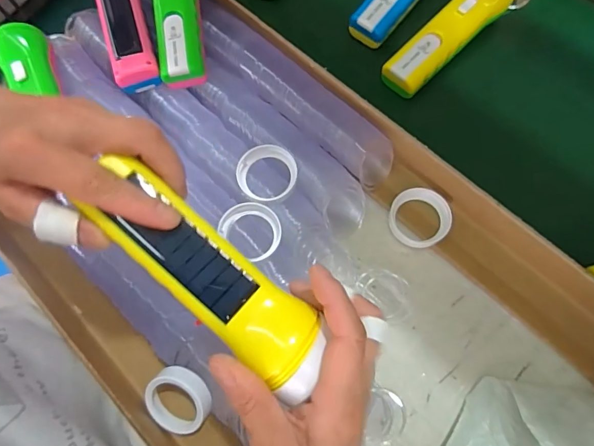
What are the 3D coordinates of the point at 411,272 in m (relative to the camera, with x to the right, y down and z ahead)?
(0.105, 0.045, 0.378)

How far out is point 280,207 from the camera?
0.374 metres

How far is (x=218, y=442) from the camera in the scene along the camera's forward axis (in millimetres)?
339

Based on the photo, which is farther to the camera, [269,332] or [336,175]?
[336,175]

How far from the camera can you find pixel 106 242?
0.223m

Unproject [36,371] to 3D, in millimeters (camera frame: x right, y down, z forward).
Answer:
(-184, 105, 284)

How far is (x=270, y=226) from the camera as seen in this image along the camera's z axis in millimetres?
366

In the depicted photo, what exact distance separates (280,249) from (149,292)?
119 millimetres

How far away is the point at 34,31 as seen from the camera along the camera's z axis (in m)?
0.404

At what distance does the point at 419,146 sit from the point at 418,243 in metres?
0.088

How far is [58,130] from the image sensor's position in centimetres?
20.4

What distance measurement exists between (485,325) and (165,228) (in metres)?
0.289

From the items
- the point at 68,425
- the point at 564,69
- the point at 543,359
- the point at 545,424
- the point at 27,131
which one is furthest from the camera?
the point at 564,69

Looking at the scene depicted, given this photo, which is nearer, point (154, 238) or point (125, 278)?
point (154, 238)

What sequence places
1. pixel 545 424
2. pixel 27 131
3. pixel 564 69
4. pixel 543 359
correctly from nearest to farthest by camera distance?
pixel 27 131 < pixel 545 424 < pixel 543 359 < pixel 564 69

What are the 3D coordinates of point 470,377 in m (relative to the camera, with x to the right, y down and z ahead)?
(0.146, 0.131, 0.349)

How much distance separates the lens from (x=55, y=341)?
334mm

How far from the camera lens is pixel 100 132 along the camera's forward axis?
0.209m

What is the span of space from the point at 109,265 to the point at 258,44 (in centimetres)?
26.0

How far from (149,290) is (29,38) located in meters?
0.283

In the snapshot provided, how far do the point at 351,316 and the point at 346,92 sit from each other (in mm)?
249

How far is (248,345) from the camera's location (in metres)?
0.216

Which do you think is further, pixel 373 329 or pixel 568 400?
pixel 568 400
